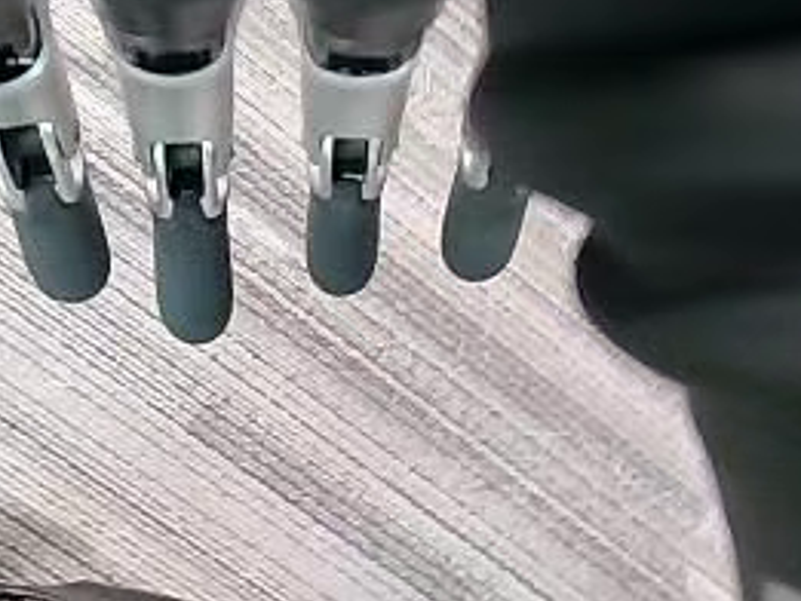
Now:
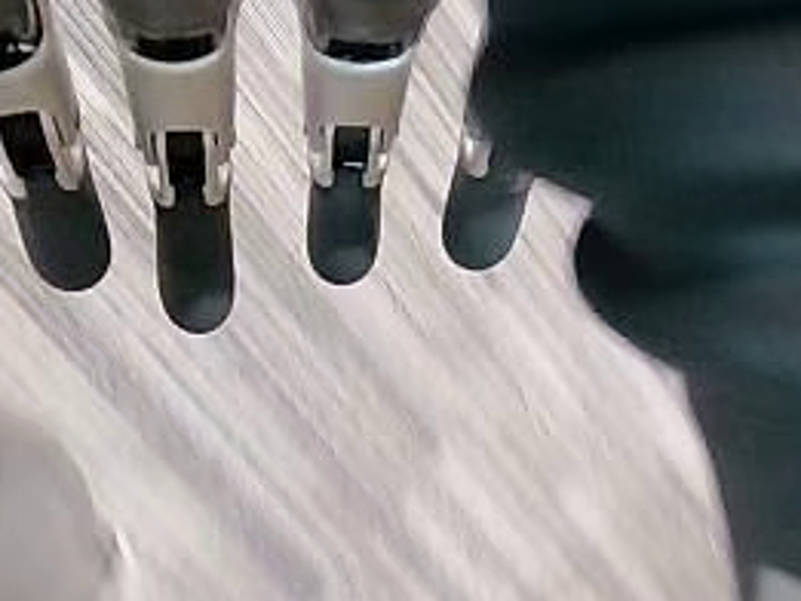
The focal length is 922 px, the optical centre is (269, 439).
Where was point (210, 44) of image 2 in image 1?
on the gripper
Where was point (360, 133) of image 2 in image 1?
on the gripper
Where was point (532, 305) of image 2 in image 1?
hidden
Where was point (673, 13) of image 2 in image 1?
on the gripper
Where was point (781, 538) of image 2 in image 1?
on the gripper
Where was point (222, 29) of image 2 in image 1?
on the gripper
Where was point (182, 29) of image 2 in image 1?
on the gripper
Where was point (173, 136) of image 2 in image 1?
on the gripper
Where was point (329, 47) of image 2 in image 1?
on the gripper
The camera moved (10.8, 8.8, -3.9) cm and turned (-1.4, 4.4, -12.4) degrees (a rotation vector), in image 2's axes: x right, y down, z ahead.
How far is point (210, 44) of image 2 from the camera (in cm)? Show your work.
Same point in image 1: it moves with the camera, so can't triangulate
Depth by eye ≈ 11.4 cm
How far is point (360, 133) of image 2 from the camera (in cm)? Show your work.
Same point in image 1: it moves with the camera, so can't triangulate
Depth by eye ≈ 15.2 cm
